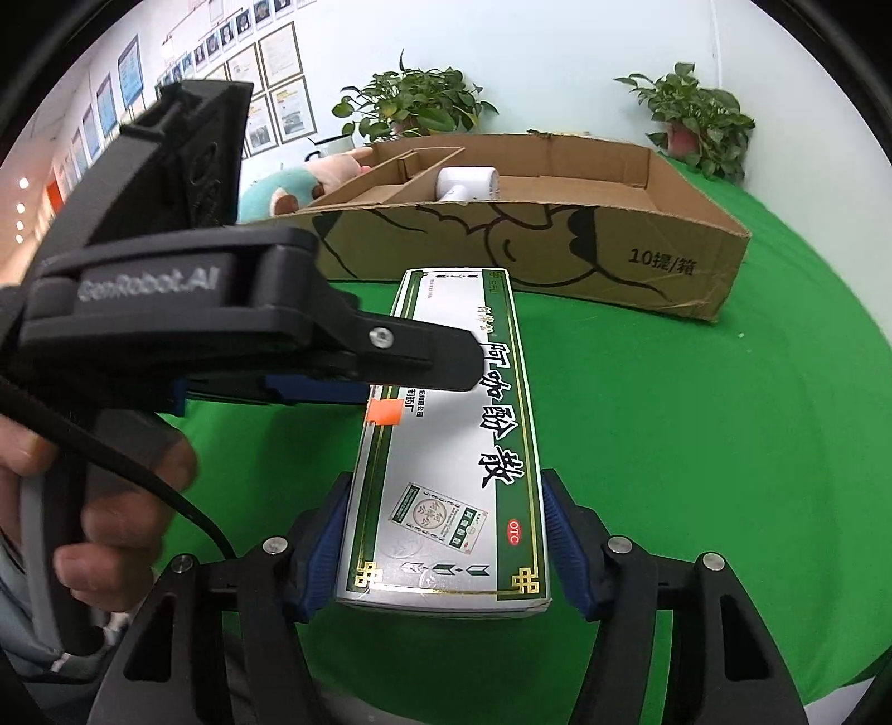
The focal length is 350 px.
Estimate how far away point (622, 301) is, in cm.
20.2
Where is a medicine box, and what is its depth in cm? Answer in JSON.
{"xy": [455, 446], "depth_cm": 11.4}
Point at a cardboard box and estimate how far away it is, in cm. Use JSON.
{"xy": [558, 245], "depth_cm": 18.8}
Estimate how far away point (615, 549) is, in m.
0.073
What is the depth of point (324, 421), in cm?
17.7
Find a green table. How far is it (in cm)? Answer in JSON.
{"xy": [669, 446], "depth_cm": 13.9}
